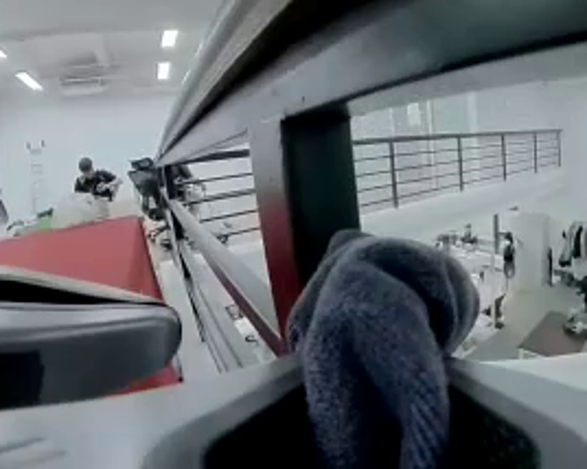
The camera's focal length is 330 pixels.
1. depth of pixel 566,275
Pixel 566,275 sits 601.1 centimeters from the camera.
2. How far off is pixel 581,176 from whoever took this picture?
The estimated depth of pixel 581,176 from the camera is 536.7 centimeters.
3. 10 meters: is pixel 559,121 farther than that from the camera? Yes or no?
No.
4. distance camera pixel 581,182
The camera is separated from pixel 581,182 by 539.9 centimeters.
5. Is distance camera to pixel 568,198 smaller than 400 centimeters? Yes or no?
No.
